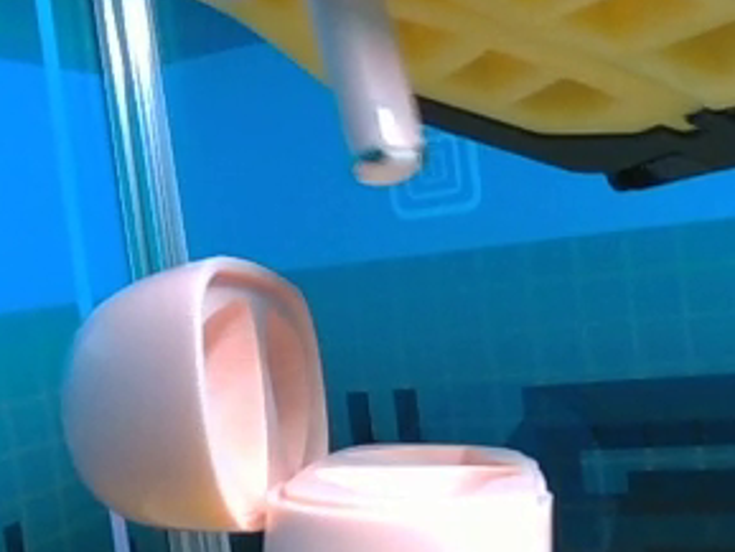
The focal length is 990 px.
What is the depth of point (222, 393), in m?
0.08
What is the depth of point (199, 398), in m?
0.07
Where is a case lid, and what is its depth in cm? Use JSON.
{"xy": [192, 405], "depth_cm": 6.8}
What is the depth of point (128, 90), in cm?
83.7
